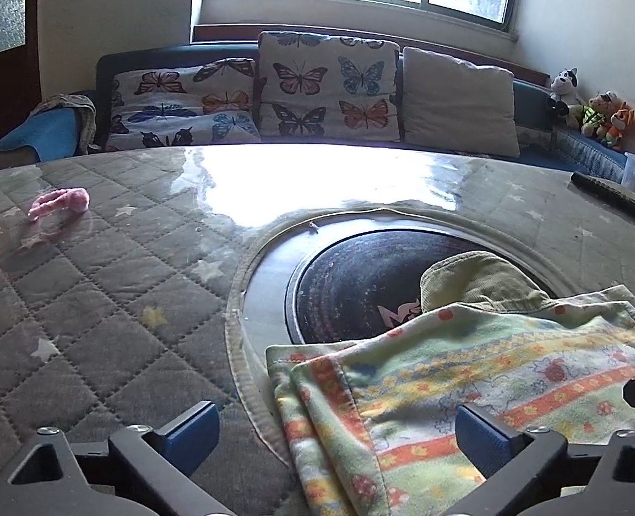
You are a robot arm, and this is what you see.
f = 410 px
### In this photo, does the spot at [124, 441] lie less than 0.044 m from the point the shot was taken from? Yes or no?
No

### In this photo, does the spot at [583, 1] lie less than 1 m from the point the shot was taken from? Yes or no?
No

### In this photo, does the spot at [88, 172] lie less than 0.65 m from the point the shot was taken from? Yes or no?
Yes

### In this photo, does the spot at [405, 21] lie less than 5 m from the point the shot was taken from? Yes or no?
Yes

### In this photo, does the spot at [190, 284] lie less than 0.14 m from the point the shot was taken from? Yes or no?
No

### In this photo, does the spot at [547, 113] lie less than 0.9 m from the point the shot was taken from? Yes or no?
No

